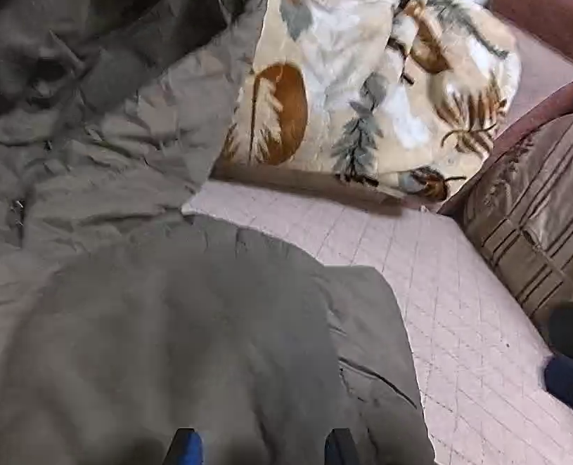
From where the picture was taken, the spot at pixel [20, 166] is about 29.7 cm away.
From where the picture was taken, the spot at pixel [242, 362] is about 21.4 cm away.
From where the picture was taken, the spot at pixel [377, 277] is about 29.8 cm away.
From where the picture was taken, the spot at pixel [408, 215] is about 60.1 cm away.
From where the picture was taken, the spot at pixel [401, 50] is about 50.0 cm away.
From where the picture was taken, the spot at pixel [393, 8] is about 53.0 cm away.
